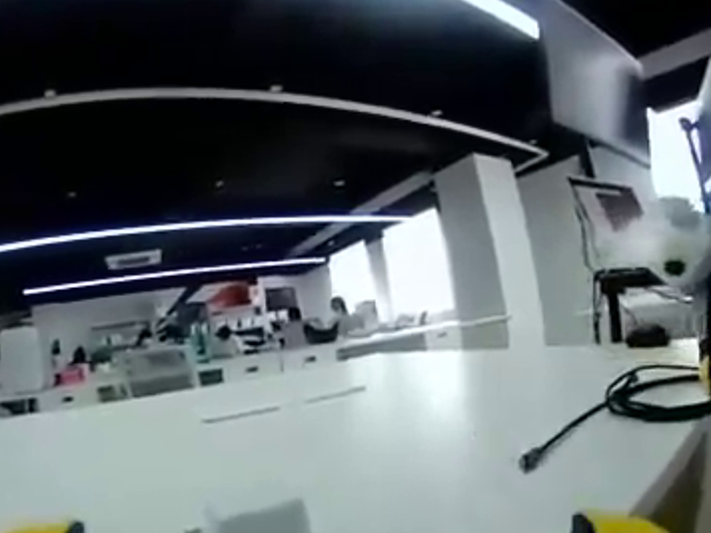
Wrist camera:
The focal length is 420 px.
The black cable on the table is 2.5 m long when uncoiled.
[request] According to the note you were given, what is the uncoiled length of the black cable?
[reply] The black cable is 2.5 m long when uncoiled.
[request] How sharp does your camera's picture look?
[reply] Blurry and low in detail.
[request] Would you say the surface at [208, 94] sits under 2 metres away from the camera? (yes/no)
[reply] No
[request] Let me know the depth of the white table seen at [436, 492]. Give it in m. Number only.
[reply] 0.24
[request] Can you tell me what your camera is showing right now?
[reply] It shows an open office with a dark ceiling, seen across a pale tabletop with a cable lying on its right side.
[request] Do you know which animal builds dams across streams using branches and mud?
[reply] Beavers build dams across streams using branches and mud.
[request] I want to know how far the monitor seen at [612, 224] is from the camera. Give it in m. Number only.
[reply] 0.92
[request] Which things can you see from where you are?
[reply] I can see a white table, a coiled black cable, a pillar, bright windows, ceiling lights and cluttered desks in the background.
